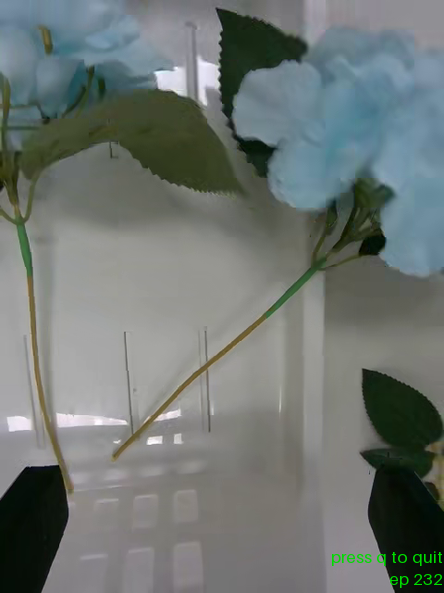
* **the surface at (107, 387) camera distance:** 0.233 meters
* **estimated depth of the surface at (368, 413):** 0.264 meters
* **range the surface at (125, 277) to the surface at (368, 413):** 0.198 meters
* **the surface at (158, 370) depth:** 0.235 meters
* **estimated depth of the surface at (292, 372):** 0.233 meters
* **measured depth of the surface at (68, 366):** 0.229 meters
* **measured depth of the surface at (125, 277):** 0.225 meters
